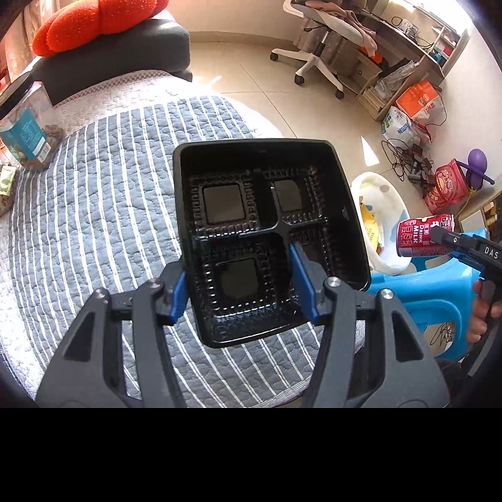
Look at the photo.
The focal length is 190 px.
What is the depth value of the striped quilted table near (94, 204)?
8.1 inches

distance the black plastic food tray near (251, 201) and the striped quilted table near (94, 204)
8.7 inches

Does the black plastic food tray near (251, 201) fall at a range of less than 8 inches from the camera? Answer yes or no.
Yes

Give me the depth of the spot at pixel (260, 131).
12.5 inches

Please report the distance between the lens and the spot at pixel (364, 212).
12.6 inches

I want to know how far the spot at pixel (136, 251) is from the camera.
7.8 inches

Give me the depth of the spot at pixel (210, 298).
4.2 inches

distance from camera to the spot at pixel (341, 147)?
31.7 inches

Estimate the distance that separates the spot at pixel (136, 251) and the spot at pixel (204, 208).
5.4 inches

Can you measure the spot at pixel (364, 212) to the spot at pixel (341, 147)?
23.5 inches

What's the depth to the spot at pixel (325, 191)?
5.3 inches

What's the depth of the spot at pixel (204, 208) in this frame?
4.8 inches

